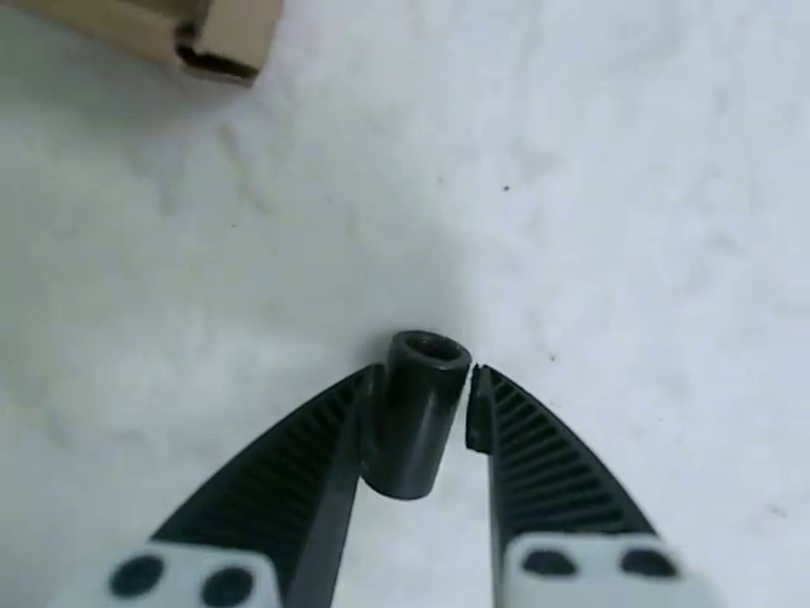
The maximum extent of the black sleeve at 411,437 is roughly 1.5 inches.
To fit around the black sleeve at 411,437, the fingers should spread 0.7 inches.
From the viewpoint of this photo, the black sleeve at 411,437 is 4.8 inches away.
